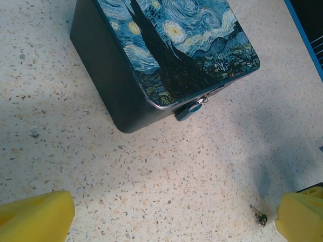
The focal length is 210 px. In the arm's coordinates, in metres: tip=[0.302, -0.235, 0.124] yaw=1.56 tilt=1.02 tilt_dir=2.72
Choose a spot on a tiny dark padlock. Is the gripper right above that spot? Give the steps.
Tiny dark padlock: pixel (190, 109)
Going straight down, the gripper lands at: (105, 209)
Gap right in the picture ≈ 0.071 m
Gap up in the picture ≈ 0.105 m
Picture right, in the arm's axes = (cos(yaw), sin(yaw)) = (cos(1.56), sin(1.56)) = (0.011, 1.000)
Picture up, in the arm's axes = (-sin(yaw), cos(yaw)) = (-1.000, 0.011)
Move = gap right × picture right + gap up × picture up = 0.071 × (0.011, 1.000) + 0.105 × (-1.000, 0.011) = (-0.104, 0.072) m
New position = tip + move = (0.302, -0.235) + (-0.104, 0.072) = (0.198, -0.163) m
Distance to move = √((-0.104)² + 0.072²) = 0.126 m
Lined up (within 0.02 m)? 0.126 ≥ 0.02, so no
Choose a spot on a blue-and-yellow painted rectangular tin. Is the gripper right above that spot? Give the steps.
Blue-and-yellow painted rectangular tin: pixel (162, 45)
Going straight down, the gripper lands at: (105, 209)
Gap right in the picture ≈ 0.008 m
Gap up in the picture ≈ 0.125 m
Picture right, in the arm's axes = (cos(yaw), sin(yaw)) = (cos(1.56), sin(1.56)) = (0.011, 1.000)
Picture up, in the arm's axes = (-sin(yaw), cos(yaw)) = (-1.000, 0.011)
Move = gap right × picture right + gap up × picture up = 0.008 × (0.011, 1.000) + 0.125 × (-1.000, 0.011) = (-0.125, 0.009) m
New position = tip + move = (0.302, -0.235) + (-0.125, 0.009) = (0.177, -0.226) m
Distance to move = √((-0.125)² + 0.009²) = 0.125 m
Lined up (within 0.02 m)? 0.125 ≥ 0.02, so no
